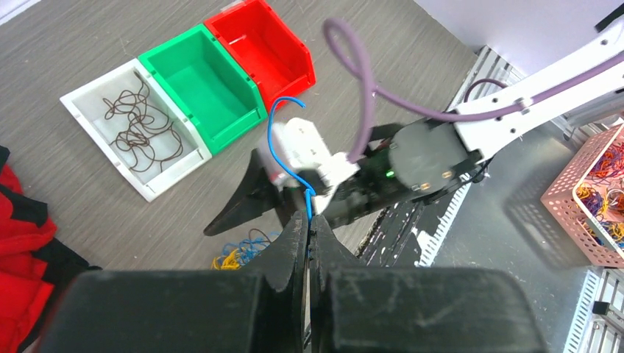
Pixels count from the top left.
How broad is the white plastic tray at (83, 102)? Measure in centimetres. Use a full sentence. The width of the white plastic tray at (83, 102) is 12.0 centimetres.
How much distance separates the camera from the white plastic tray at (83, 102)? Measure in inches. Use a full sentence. The white plastic tray at (83, 102) has a depth from the camera of 18.2 inches.
